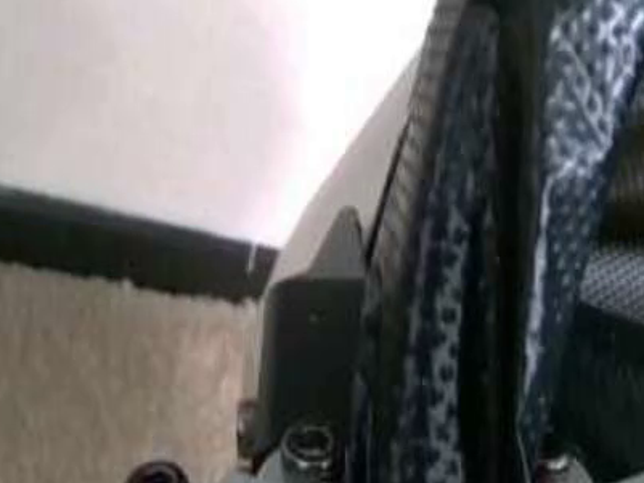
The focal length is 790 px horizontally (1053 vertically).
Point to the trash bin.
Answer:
(476, 196)

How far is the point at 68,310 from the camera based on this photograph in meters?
0.545

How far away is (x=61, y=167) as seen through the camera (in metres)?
0.488

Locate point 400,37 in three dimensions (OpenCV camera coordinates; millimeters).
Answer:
(49, -94, 486)

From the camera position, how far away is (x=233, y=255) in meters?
0.599

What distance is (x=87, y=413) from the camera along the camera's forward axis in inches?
20.53

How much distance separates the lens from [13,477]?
0.474 m

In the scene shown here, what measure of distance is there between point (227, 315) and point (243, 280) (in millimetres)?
25

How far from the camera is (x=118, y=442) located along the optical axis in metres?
0.527

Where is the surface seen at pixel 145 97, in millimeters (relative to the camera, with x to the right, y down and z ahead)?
(-105, -64, 465)

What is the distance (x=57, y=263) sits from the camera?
0.543m

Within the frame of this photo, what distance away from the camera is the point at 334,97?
0.507 meters
